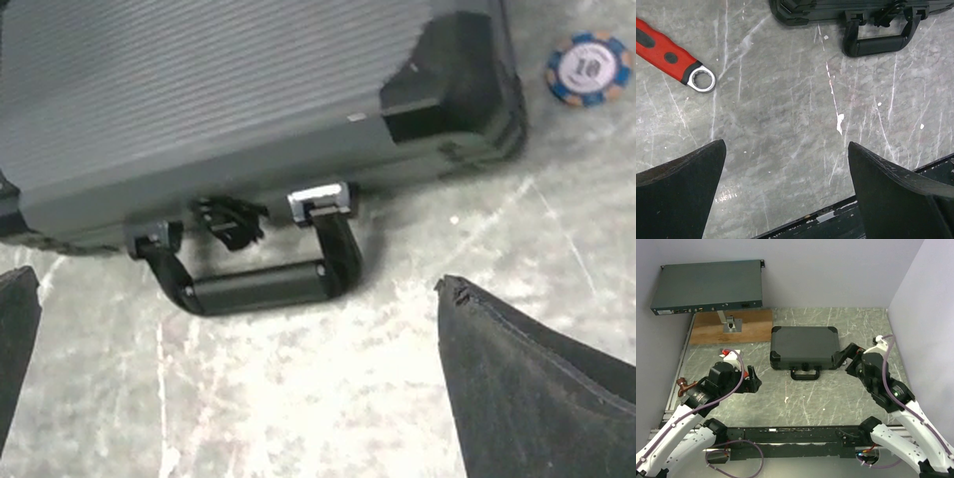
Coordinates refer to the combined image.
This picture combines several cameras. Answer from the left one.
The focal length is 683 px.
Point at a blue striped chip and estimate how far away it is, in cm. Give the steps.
Position in the image: (588, 70)
Edges: (588, 33), (588, 106)
Size in the image = 106 - 33 = 73 px
Physical size ≈ 4.0 cm
Distance = focal length * physical size / size in the image = 683 * 4.0 / 73 = 37.4 cm
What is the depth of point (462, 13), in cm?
29.6
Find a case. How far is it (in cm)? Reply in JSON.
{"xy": [224, 49], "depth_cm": 36.2}
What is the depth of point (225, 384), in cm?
43.7
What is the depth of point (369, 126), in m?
0.312
